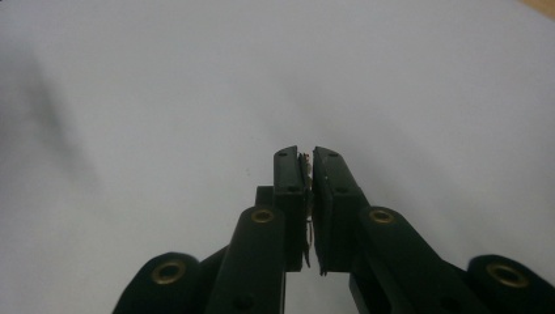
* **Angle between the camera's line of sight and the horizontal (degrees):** 64
